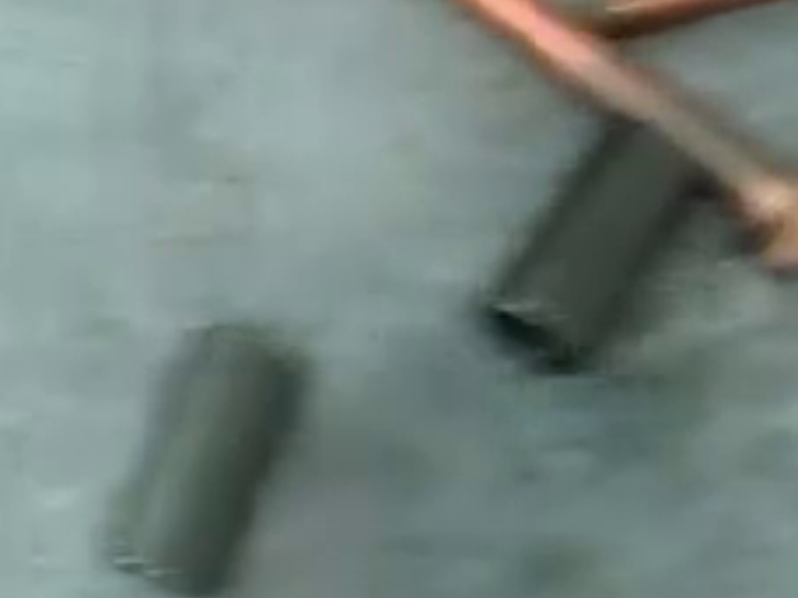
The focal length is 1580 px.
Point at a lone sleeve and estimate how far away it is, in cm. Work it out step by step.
Position in the image: (208, 459)
Endpoints: (155, 586), (259, 326)
Apparent size = sqrt((259 - 155)^2 + (586 - 326)^2) = 280 px
Physical size ≈ 3.7 cm
Depth = focal length * physical size / apparent size = 1580 * 3.7 / 280 = 20.9 cm
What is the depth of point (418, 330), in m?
0.233
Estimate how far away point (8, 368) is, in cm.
22.4
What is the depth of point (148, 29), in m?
0.238
